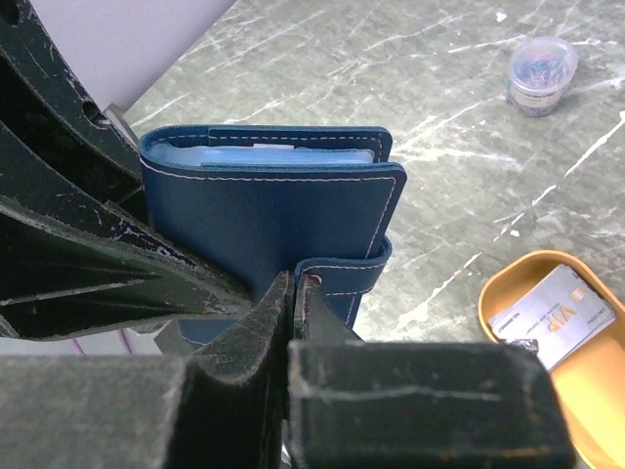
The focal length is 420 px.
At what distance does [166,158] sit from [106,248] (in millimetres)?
31

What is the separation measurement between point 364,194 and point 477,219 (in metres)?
0.352

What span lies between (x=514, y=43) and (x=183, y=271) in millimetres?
488

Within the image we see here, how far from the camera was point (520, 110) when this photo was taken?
0.449 meters

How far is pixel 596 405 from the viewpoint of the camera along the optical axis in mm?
365

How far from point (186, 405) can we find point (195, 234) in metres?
0.101

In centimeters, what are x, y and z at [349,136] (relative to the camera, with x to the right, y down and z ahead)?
(1.1, -3.0, 13.1)

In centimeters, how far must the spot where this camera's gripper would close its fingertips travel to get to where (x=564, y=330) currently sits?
31.5

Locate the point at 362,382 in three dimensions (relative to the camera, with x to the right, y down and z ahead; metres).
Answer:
(0.004, 0.011, 0.032)

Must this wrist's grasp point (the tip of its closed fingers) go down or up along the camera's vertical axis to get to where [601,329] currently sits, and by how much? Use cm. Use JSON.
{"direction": "down", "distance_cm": 6.3}

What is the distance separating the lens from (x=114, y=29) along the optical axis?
57.0 centimetres

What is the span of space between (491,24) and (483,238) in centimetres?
25.7

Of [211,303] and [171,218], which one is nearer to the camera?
[171,218]

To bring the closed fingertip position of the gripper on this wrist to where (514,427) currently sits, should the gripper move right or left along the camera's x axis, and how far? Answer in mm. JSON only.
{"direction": "right", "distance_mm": 19}

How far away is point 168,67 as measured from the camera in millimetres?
649

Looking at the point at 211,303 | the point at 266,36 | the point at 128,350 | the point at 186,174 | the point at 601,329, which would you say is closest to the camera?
the point at 186,174

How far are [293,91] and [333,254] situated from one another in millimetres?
457

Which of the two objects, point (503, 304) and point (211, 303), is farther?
point (503, 304)

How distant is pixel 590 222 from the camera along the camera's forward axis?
40.4cm

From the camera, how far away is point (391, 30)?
20.81 inches

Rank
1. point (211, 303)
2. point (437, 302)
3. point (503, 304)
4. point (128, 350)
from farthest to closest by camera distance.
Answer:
point (128, 350), point (437, 302), point (503, 304), point (211, 303)

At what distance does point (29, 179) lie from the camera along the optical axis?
105 millimetres

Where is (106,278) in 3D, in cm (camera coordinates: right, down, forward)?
(-6.6, 1.4, 13.6)

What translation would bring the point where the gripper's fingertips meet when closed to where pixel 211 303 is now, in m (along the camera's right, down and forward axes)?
(-0.031, 0.006, 0.001)

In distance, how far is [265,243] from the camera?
0.135 metres

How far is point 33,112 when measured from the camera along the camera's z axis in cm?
11.4
